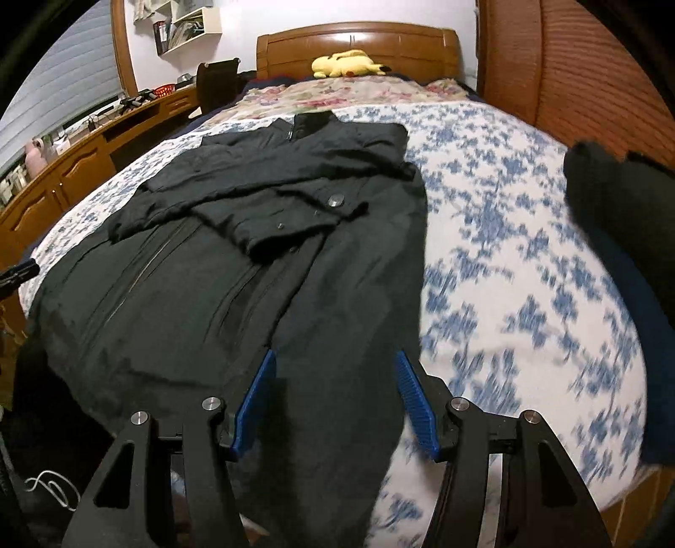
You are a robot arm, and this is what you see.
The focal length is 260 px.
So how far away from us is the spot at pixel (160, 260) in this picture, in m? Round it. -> Around 0.20 m.
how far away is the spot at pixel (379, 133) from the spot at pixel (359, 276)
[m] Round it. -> That's roughly 0.27 m.
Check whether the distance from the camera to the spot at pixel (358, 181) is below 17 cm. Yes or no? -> no
